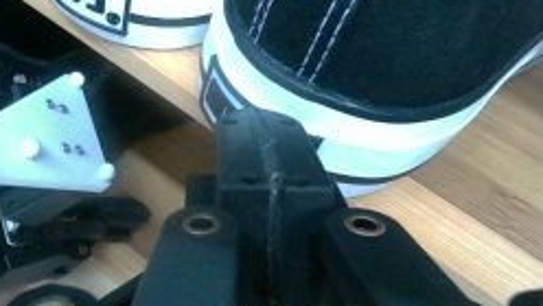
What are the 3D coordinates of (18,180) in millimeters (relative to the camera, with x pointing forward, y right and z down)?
(142, -80, 9)

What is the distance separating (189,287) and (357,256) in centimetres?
2.4

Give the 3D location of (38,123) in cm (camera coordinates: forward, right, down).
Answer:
(16.4, -8.5, -1.1)

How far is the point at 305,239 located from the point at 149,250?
0.763 ft

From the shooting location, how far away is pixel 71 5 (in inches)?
5.01

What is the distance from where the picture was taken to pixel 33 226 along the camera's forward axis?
0.196 meters

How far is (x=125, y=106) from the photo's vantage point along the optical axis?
1.003 feet

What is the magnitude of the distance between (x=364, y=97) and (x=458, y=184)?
51 millimetres

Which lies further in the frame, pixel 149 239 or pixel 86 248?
pixel 149 239

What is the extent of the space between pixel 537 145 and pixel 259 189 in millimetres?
131

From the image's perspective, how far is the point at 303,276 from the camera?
0.086 m

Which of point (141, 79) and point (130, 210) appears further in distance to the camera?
point (130, 210)

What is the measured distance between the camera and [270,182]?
0.082 metres

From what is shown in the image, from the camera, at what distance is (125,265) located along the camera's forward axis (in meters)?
0.288

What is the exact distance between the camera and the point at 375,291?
0.203 ft

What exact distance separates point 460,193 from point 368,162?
4.1 cm

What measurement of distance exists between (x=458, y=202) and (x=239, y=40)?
83mm

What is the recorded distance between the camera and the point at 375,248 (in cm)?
7.1

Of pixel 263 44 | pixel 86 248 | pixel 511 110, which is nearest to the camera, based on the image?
pixel 263 44

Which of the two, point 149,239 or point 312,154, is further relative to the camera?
point 149,239

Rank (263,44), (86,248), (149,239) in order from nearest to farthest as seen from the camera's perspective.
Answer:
(263,44), (86,248), (149,239)

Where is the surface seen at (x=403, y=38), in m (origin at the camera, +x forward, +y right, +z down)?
(0.112, 0.030, -0.026)

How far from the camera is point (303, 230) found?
8.3cm
